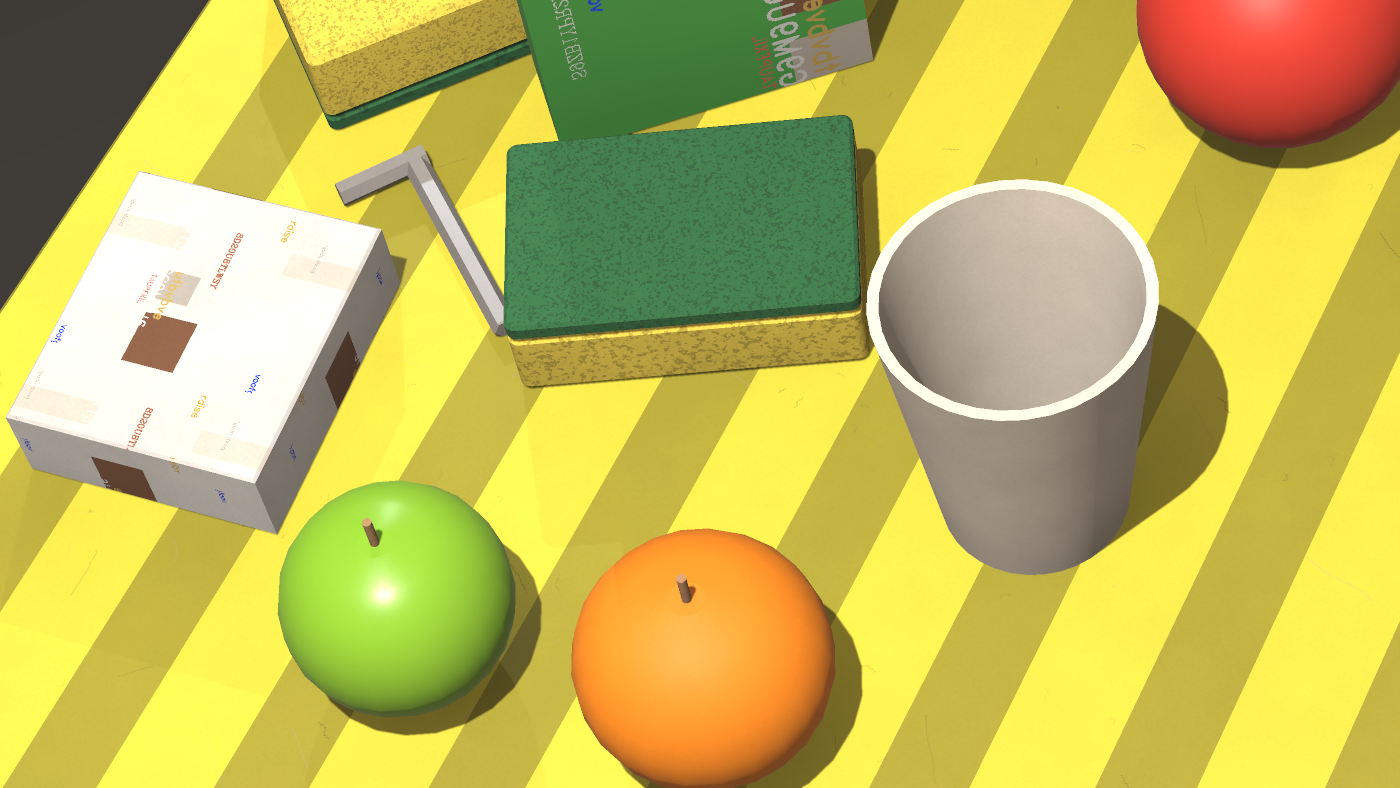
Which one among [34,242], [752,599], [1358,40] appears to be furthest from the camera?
[34,242]

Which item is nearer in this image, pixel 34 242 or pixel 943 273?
pixel 943 273

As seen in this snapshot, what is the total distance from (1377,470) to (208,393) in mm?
314

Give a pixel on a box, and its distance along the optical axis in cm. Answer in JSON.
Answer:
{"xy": [205, 351], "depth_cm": 107.0}

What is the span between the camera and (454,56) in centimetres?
113.5

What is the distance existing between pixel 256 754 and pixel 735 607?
0.15 metres

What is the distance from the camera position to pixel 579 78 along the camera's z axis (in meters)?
1.10

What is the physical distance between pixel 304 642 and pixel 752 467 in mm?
137

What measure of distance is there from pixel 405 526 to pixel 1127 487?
0.614 feet

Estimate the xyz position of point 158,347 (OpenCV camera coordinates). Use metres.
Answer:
(-0.148, -0.013, 1.073)

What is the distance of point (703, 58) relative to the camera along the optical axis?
43.60 inches

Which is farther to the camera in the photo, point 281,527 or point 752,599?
point 281,527

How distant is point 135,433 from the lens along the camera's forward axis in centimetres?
105.8

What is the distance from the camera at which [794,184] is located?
1071 mm

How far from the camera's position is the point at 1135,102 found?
43.64 inches

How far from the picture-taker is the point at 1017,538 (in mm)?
1009

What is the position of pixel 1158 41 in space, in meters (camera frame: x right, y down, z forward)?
(0.124, -0.096, 1.062)

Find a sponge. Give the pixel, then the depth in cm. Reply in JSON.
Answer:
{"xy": [685, 251], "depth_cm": 106.4}

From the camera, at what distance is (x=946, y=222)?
988 mm
